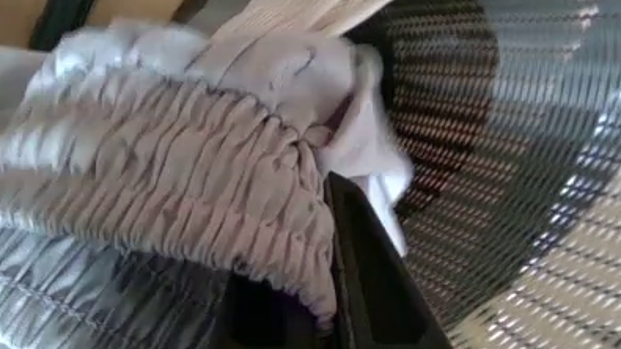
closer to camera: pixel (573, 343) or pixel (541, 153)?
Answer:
pixel (573, 343)
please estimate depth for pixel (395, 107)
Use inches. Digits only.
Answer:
28.0
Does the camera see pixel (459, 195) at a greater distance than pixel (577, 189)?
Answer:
yes
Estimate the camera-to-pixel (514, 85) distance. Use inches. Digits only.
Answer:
22.8
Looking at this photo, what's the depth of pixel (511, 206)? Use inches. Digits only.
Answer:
20.9
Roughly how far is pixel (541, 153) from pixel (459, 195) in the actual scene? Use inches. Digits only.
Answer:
3.6
